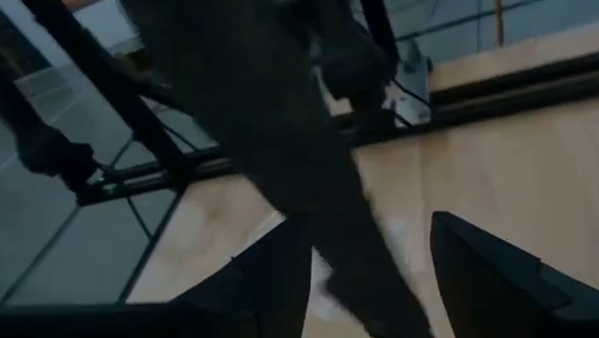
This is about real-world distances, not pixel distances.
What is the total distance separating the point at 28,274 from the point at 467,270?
2.755 metres

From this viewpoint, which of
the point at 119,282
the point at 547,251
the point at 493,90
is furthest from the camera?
the point at 119,282

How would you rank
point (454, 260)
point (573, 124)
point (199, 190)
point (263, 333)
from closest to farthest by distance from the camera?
1. point (263, 333)
2. point (454, 260)
3. point (573, 124)
4. point (199, 190)

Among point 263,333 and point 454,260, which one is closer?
point 263,333

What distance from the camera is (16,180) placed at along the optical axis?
352.8 centimetres

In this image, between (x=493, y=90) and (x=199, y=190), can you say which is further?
(x=199, y=190)

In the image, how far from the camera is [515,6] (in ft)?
7.390

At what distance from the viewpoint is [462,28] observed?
2.298 meters

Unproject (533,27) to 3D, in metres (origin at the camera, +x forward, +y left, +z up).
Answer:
(2.008, -1.267, 0.765)

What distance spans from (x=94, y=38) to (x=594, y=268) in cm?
68.1

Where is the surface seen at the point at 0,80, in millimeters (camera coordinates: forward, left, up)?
(679, 486, 145)

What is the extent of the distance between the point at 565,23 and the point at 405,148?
1.968 m

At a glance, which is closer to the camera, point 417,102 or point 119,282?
point 417,102

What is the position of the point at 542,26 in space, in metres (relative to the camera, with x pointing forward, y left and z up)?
(1.985, -1.301, 0.765)

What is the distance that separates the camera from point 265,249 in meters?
0.080

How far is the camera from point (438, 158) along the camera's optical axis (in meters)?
0.517

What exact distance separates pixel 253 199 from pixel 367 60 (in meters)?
0.278

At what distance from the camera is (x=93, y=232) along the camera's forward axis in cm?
235.3

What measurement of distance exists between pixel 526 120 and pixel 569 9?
6.747 feet

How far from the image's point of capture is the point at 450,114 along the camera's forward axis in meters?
0.549

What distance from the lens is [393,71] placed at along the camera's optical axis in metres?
0.537

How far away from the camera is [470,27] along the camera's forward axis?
2.276 meters

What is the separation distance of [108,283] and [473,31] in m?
2.361
